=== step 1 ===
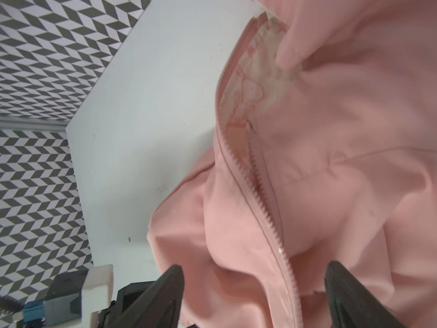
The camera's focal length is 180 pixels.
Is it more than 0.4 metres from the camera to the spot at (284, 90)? No
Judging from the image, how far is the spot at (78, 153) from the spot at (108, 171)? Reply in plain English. About 0.23 metres, straight-line.
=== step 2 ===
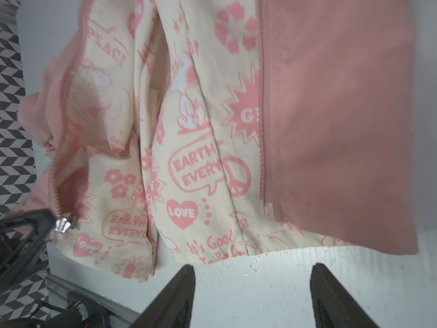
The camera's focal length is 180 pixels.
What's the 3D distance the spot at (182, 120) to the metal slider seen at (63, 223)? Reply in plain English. I get 0.16 metres.
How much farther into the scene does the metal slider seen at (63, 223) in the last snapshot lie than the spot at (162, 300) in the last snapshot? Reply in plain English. by 0.13 metres
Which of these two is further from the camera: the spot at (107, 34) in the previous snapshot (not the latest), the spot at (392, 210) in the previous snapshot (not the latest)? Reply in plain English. The spot at (107, 34) in the previous snapshot (not the latest) is more distant.
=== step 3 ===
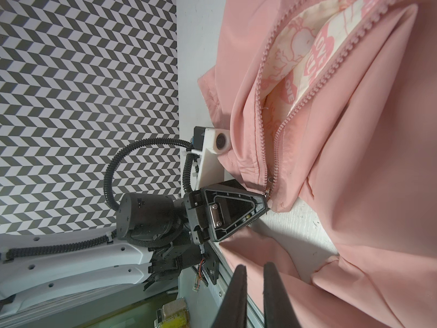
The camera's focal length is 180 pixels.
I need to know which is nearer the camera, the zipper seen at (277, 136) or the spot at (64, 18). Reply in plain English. The zipper seen at (277, 136), by the look of it.
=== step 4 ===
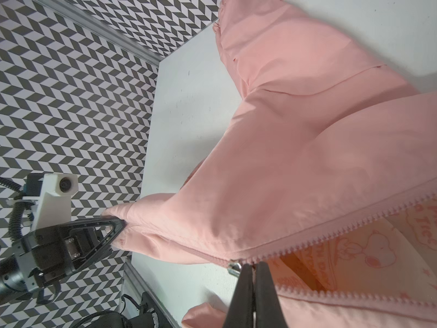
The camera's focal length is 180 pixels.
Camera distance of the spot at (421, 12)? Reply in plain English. Roughly 0.18 metres.
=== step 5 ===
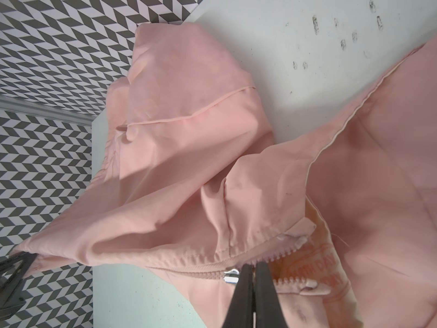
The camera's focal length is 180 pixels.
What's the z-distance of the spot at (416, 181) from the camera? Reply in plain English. Its depth is about 0.12 metres.
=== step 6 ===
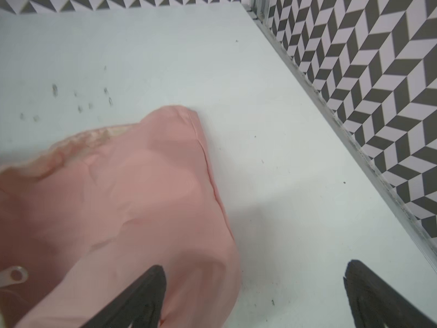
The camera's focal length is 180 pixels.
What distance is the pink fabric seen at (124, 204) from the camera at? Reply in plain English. Estimated at 0.17 metres.
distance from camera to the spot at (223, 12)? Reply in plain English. 0.39 metres or so.
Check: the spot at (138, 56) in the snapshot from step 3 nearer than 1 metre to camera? Yes
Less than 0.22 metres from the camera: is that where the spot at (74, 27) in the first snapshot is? No
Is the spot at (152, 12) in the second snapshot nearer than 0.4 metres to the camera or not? Yes
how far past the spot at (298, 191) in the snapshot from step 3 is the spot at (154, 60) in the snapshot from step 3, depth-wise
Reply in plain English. The spot at (154, 60) in the snapshot from step 3 sits 0.49 metres further back.
